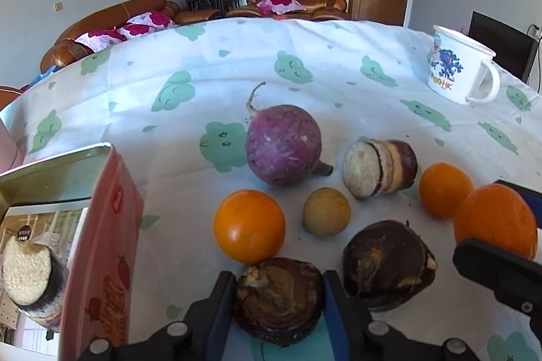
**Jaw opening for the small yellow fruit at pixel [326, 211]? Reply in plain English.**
I'd put it at 2.6 cm.

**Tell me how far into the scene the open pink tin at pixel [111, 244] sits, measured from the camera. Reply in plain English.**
About 11.1 cm.

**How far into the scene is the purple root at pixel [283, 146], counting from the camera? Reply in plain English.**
About 14.1 cm from the camera.

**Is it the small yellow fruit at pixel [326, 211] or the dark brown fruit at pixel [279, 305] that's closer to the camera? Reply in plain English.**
The dark brown fruit sits closer.

